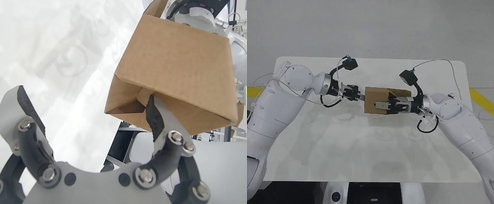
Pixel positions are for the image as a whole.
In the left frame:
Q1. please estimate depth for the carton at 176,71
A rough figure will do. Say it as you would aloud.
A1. ninety-seven millimetres

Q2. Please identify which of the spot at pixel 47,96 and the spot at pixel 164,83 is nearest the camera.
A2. the spot at pixel 164,83

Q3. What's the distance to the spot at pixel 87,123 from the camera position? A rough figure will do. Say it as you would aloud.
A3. three hundred twenty-nine millimetres

